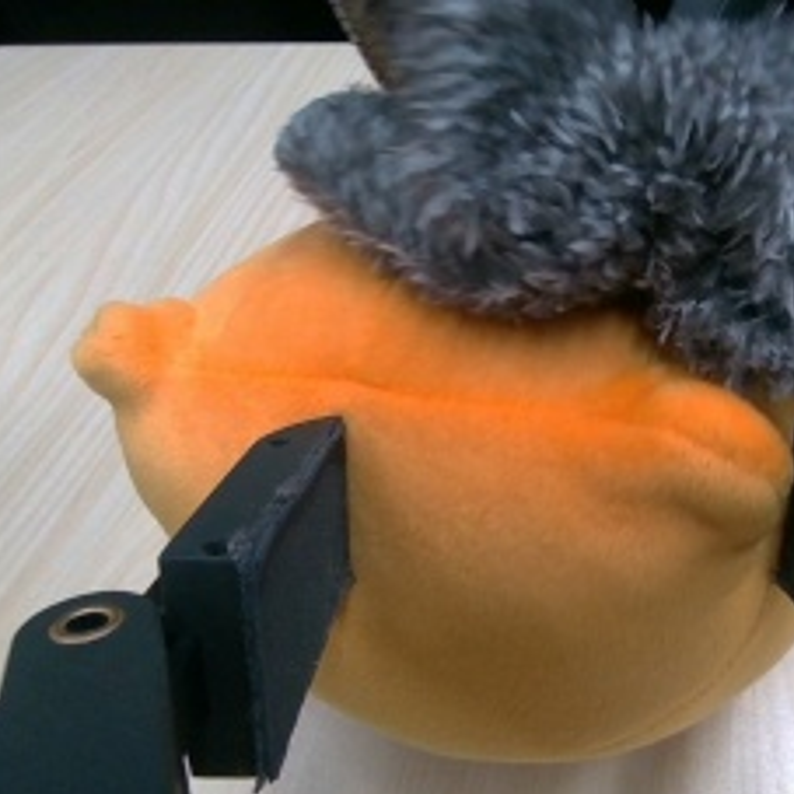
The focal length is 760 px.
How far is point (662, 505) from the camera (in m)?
0.086
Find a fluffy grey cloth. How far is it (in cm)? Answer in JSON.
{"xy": [578, 166], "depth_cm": 9.4}
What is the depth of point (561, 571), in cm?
8.6
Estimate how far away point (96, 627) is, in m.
0.064
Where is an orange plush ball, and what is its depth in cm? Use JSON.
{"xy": [568, 613], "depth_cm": 8.8}
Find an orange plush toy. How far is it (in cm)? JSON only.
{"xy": [599, 281], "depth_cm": 10.0}
